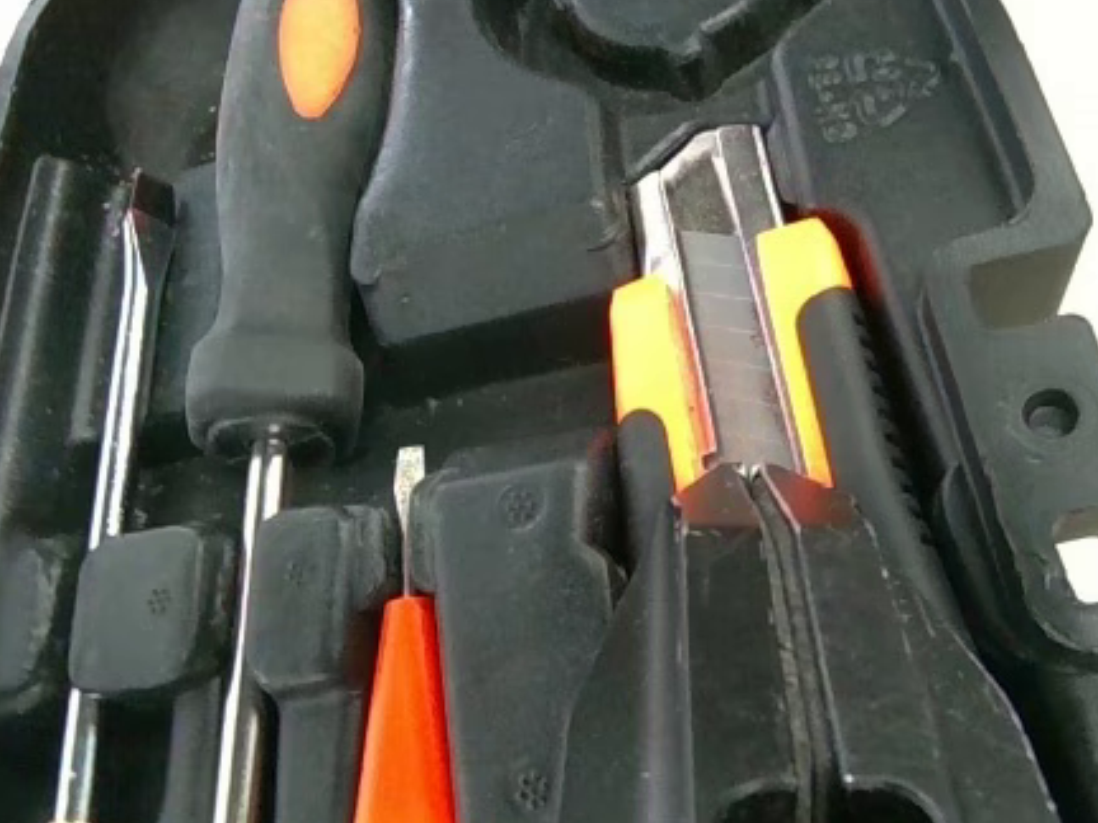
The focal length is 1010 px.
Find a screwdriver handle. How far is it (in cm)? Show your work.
Position in the image: (275, 369)
Edge pixels: (216, 184), (358, 197)
Size in pixels = sqrt((358 - 216)^2 + (197 - 184)^2) = 143 px
Real size: about 1.9 cm
Depth = focal length * real size / size in pixels = 1010 * 1.9 / 143 = 13.4 cm
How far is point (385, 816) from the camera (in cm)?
9.9
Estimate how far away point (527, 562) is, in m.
0.10
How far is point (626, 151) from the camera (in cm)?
13.0
